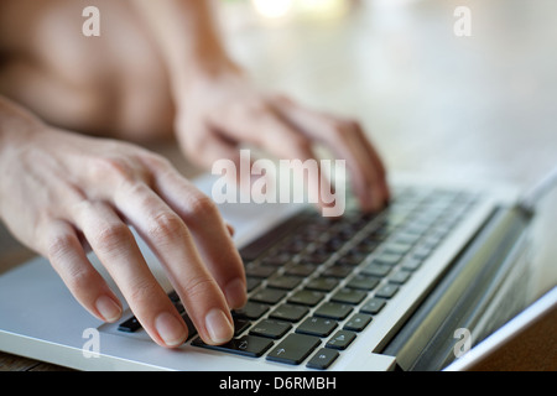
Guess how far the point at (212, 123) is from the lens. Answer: 759 mm
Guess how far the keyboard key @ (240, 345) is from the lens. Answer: 463 mm
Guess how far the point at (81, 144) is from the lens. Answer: 561 mm
